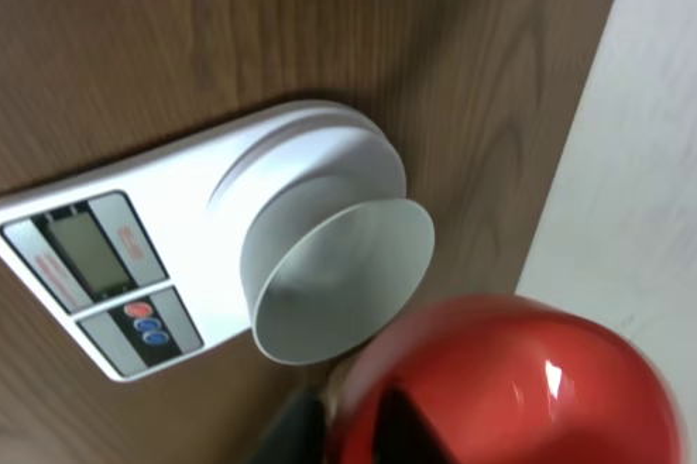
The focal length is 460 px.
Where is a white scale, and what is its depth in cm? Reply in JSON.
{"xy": [250, 229], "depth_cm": 24.7}
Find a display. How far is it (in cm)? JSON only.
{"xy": [76, 234], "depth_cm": 21.8}
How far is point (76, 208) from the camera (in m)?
0.210
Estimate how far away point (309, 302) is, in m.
0.307
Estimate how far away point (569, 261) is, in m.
0.550
